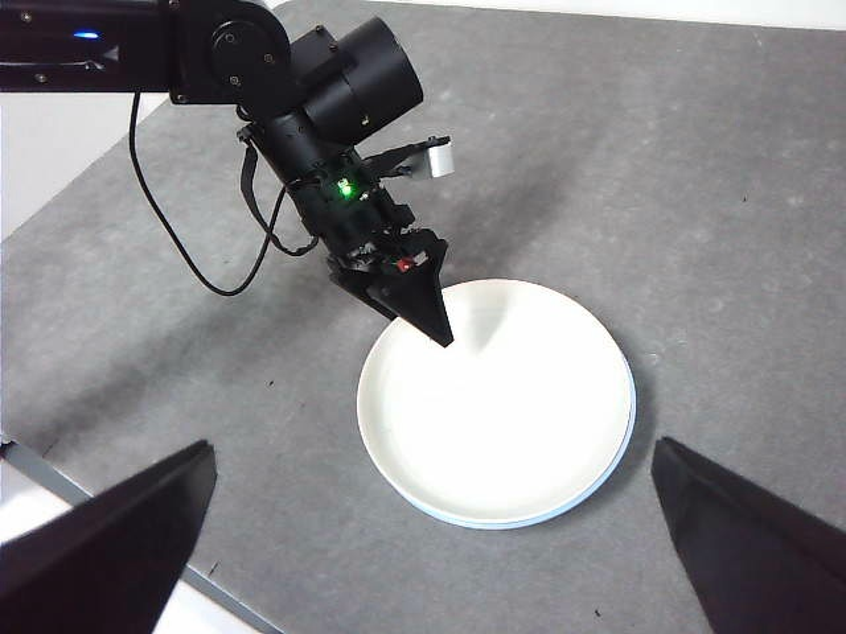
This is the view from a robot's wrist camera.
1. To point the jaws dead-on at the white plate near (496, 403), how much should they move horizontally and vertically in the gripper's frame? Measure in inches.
1.9 in to the right, 6.4 in down.
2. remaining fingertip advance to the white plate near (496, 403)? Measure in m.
Approx. 0.307 m.
